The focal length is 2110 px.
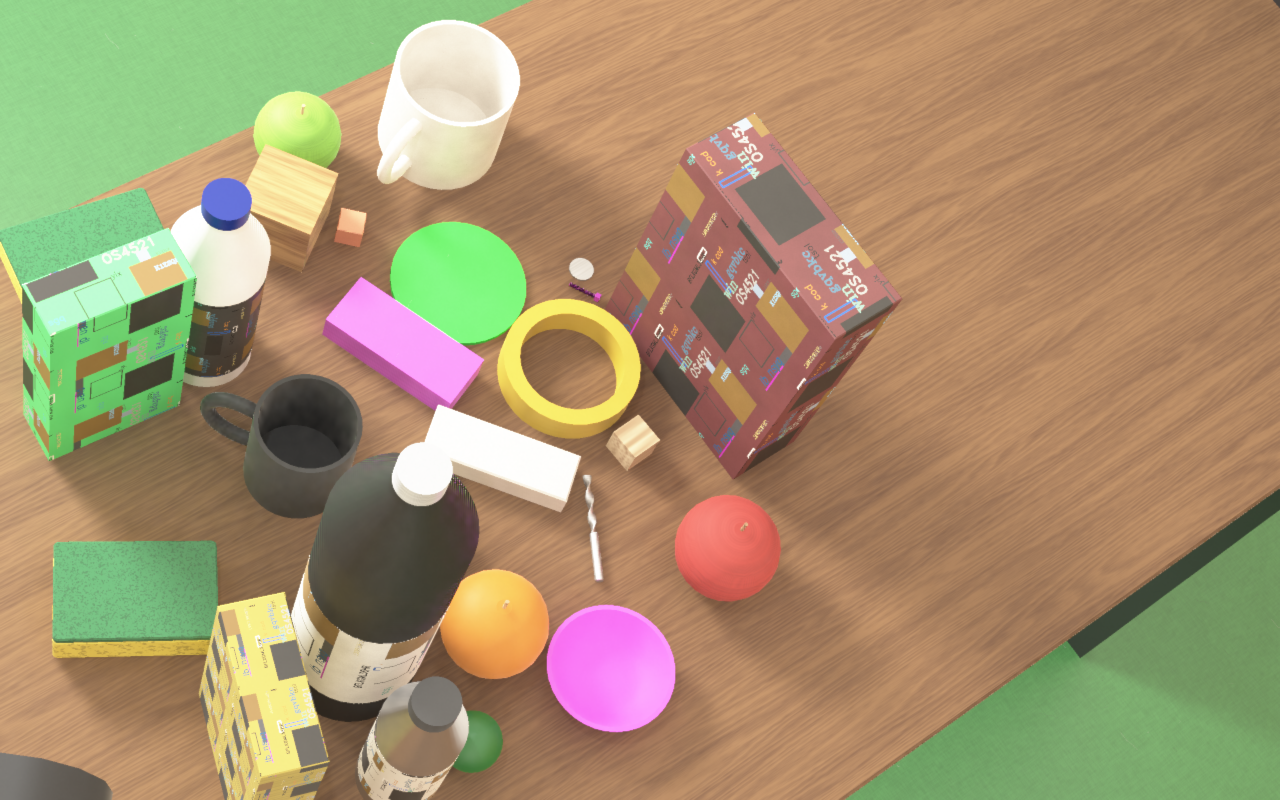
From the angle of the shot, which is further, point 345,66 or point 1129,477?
point 345,66

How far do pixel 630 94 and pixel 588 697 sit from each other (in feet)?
1.615

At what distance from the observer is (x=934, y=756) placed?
245.7 cm

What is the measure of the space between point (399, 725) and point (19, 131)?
1.492 metres

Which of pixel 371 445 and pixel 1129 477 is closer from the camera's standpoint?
pixel 371 445

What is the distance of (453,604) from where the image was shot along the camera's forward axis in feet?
4.475

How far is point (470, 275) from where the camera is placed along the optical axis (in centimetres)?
152.6

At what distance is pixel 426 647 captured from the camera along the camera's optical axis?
1291 mm

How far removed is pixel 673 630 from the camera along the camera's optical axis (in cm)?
145.0

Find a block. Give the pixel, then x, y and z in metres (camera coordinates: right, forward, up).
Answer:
[402, 346], at (-0.165, 1.466, 0.037)

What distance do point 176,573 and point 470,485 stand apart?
219mm

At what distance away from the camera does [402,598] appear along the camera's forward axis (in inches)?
45.81

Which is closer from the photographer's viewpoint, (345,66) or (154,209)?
(154,209)

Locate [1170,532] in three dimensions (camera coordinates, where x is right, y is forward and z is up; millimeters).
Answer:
(400, 1587, -100)

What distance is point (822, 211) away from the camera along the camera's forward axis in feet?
4.452

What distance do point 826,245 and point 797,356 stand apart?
2.93 inches

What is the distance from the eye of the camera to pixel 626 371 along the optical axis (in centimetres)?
150.1

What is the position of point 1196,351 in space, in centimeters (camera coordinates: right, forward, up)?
(44.0, 166.6, 3.8)
